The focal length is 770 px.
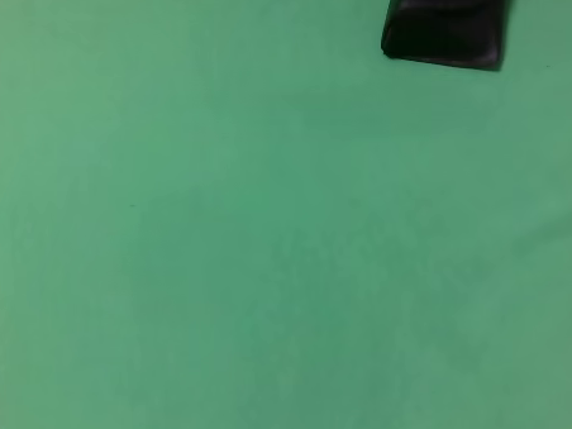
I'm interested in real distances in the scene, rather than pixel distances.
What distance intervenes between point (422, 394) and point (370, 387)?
23 millimetres

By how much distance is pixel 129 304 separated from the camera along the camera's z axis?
34.9cm

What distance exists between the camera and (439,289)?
36.2 cm

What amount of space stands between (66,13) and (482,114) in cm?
22.8

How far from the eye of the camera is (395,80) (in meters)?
0.41

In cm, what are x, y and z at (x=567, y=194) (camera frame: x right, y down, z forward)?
(14.0, -1.0, 38.8)

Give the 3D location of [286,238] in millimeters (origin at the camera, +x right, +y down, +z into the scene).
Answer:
(0, 11, 367)

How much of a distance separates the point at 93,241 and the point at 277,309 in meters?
0.09

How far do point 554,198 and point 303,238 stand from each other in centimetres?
12.8

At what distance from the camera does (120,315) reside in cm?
34.7

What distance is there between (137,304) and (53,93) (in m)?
0.12

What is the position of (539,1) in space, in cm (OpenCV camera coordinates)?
(14.2, -11.9, 43.5)

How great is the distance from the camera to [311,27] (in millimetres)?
419

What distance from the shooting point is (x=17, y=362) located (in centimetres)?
33.5

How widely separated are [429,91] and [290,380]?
0.17m

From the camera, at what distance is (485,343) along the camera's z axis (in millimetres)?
353

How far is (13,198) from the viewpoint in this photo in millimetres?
367

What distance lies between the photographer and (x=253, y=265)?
0.36m
